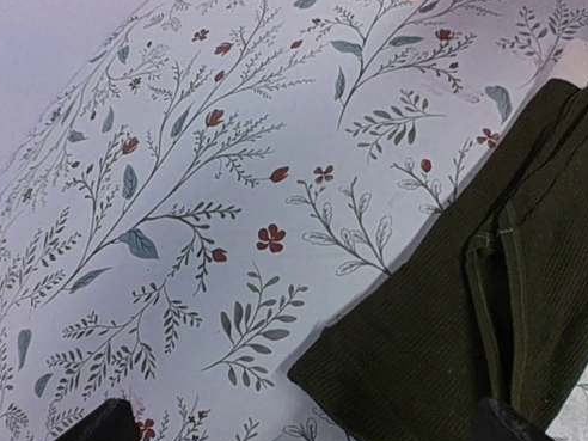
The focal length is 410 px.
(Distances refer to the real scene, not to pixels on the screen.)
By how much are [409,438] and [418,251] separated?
84 mm

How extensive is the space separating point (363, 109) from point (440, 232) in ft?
0.300

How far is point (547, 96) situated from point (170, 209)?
232mm

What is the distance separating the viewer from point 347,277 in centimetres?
19.5

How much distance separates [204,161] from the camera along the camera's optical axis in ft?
0.842

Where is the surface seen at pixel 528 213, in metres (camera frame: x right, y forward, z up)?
(0.103, 0.158, 0.003)

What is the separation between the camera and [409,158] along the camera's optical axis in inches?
8.26

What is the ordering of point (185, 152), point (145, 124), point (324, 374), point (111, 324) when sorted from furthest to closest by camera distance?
point (145, 124), point (185, 152), point (111, 324), point (324, 374)

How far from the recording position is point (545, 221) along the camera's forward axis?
0.508 ft

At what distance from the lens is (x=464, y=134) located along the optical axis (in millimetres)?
205

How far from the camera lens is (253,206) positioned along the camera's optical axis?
0.753 ft

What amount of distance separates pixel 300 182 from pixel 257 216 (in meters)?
0.031

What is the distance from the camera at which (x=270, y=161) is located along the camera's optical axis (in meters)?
0.239

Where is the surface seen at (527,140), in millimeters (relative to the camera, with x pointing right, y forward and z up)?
(118, 180, 41)

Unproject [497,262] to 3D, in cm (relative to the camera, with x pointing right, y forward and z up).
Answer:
(8.8, 16.1, -1.8)

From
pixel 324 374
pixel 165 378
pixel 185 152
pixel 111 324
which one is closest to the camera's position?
pixel 324 374

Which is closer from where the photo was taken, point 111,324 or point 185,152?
point 111,324

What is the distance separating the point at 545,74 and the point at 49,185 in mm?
385

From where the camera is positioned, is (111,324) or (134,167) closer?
(111,324)

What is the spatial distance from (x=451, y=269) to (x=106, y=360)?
0.200m

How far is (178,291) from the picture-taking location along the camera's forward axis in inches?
8.78

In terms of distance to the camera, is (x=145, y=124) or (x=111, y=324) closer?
(x=111, y=324)

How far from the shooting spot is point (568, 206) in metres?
0.154
